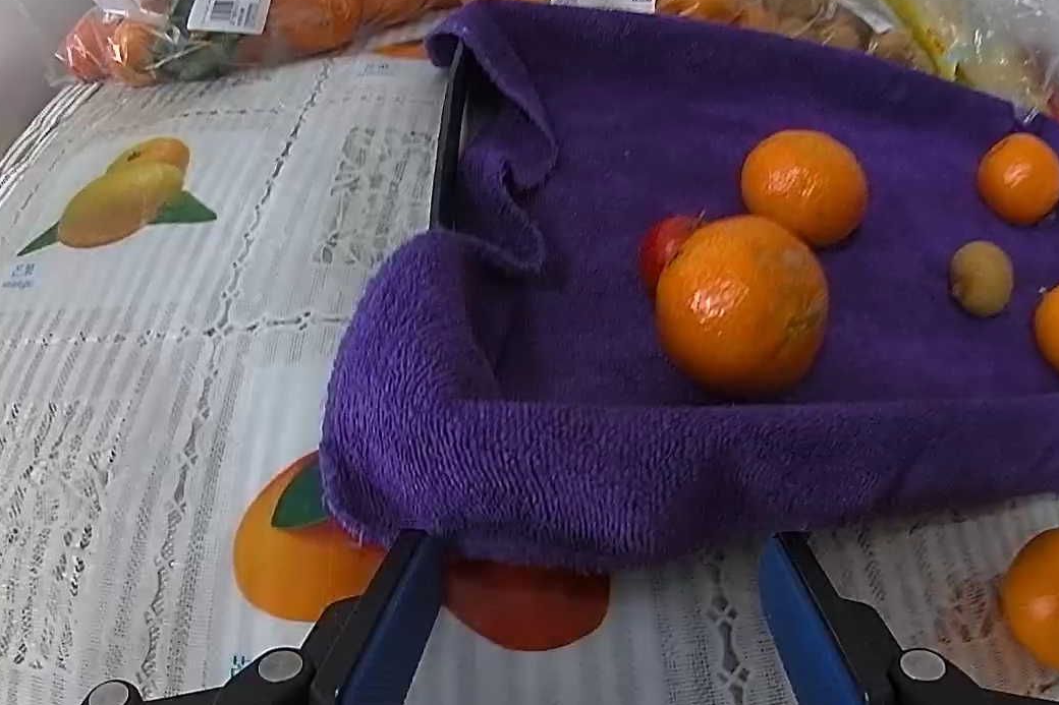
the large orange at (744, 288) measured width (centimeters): 4
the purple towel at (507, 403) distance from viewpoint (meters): 0.10
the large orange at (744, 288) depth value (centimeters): 13
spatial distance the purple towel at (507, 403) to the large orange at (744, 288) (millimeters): 56
